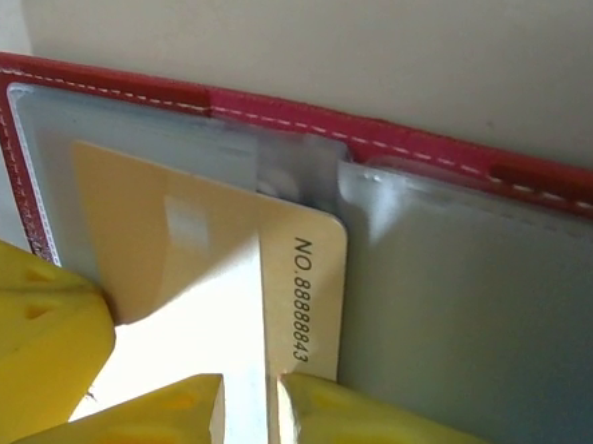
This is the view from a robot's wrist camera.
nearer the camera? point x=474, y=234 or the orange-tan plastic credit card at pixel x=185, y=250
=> point x=474, y=234
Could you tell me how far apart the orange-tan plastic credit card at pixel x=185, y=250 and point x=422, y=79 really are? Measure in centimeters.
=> 4.9 cm
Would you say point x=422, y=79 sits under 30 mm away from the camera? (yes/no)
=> no
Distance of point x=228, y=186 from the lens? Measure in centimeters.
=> 8.1 cm
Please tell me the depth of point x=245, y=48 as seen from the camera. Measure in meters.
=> 0.076 m
